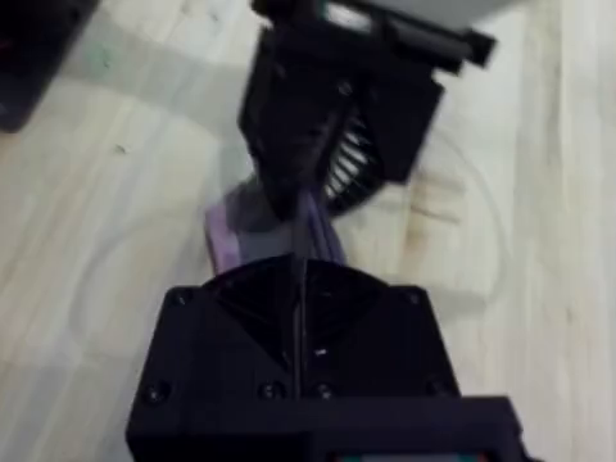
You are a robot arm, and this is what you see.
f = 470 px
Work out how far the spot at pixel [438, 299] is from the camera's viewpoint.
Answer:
~14.1 inches.
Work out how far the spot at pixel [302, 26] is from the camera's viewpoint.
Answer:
~7.0 inches.
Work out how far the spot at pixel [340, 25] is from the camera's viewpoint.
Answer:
~7.1 inches.
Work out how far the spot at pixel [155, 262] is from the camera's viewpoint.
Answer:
~12.3 inches.
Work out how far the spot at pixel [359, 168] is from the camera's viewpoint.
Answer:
~9.7 inches.
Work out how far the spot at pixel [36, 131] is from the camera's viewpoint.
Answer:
~12.7 inches.
